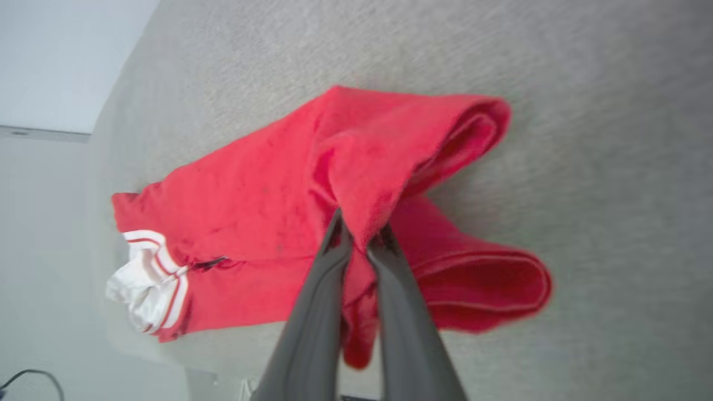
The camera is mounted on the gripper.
From the lens, the point at (x=336, y=37) is about 16.9 centimetres away.
The z-distance from the camera to the point at (x=541, y=205) is 11.9 centimetres.
Of the point at (x=88, y=91) and the point at (x=203, y=58), the one nearer the lens is the point at (x=203, y=58).
From where the picture was taken, the point at (x=164, y=115) is about 31.3 centimetres away.
